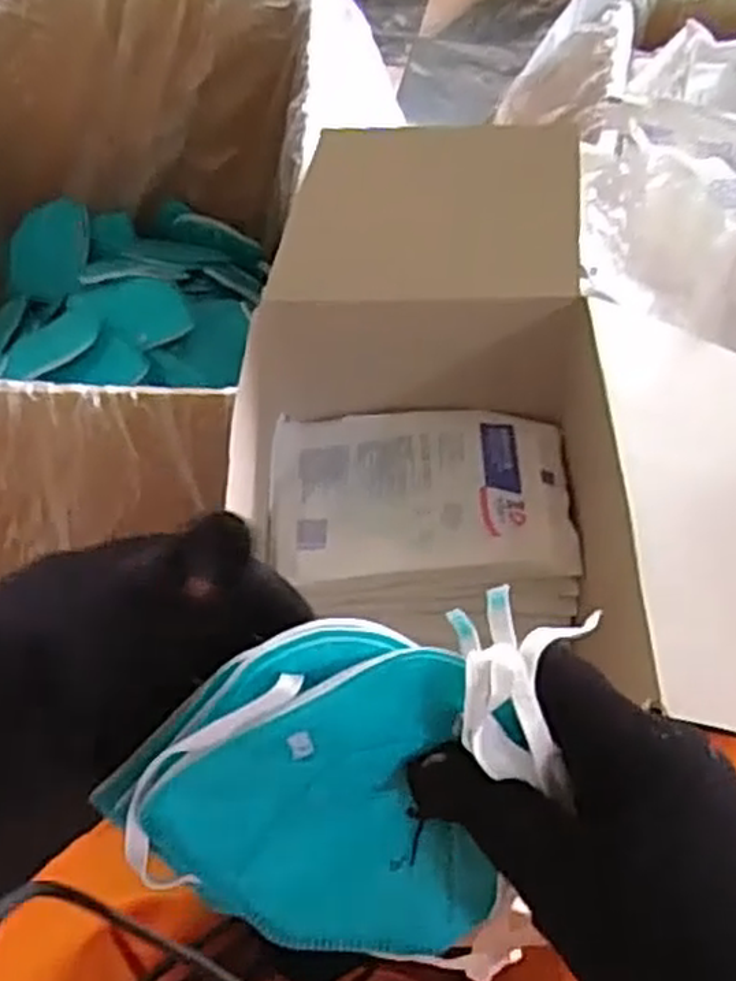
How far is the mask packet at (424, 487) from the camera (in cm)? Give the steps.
Edges: (267, 504), (568, 493)
Real size: about 19.2 cm
Apparent size = sqrt((568 - 267)^2 + (504 - 493)^2) = 301 px
Focal length: about 950 px
Depth = focal length * real size / apparent size = 950 * 19.2 / 301 = 60.6 cm
